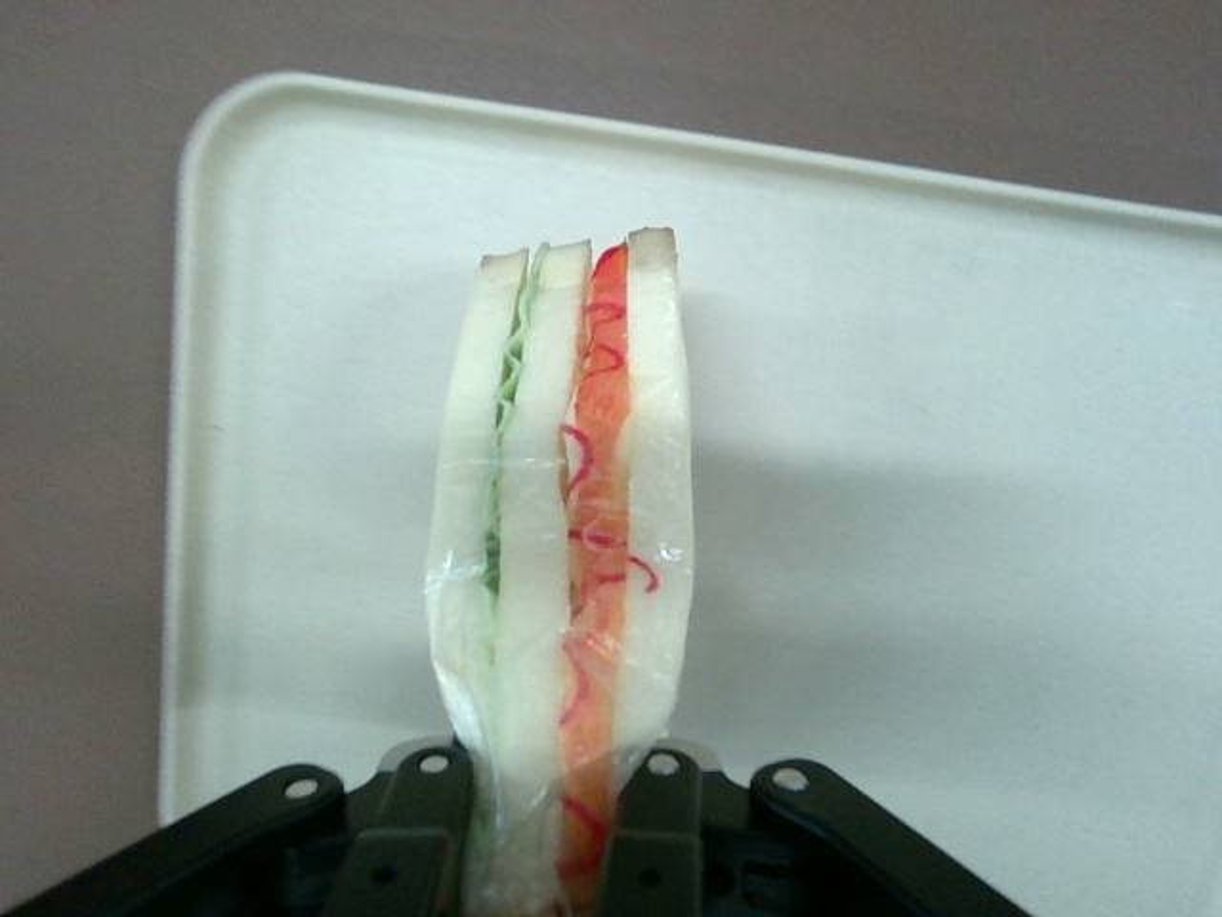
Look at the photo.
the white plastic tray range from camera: 233 mm
